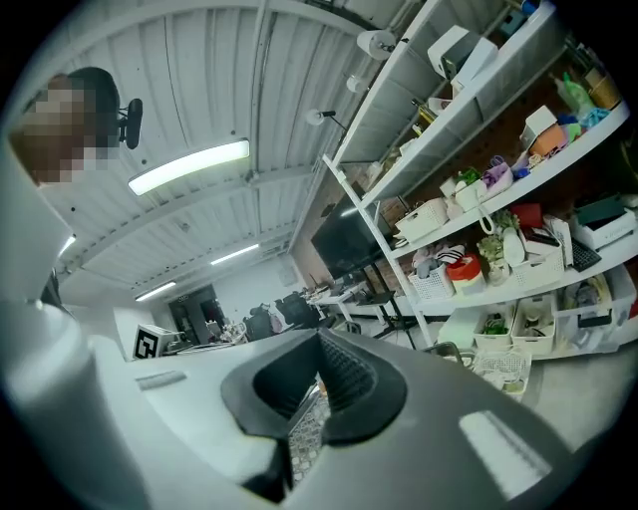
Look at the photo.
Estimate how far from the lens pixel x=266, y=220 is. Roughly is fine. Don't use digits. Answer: Three hundred forty-two centimetres
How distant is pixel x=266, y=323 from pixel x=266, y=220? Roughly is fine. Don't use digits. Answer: Two hundred twenty-nine centimetres
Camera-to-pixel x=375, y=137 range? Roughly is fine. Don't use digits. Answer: Ninety-eight centimetres
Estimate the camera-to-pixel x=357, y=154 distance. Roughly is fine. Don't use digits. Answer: One hundred eleven centimetres
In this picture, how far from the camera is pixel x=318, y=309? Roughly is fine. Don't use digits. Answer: Three hundred six centimetres
